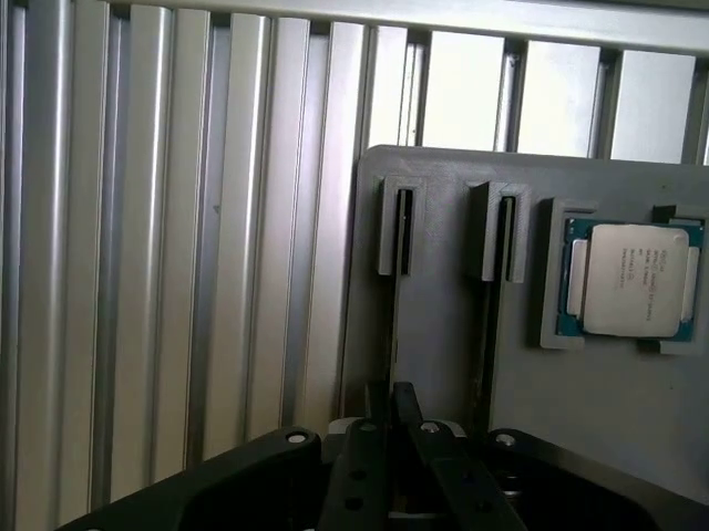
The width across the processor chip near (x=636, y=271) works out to 3.7 cm.
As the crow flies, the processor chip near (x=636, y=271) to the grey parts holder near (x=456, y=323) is 6.9 cm.
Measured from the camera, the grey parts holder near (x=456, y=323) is 17.6 cm away.
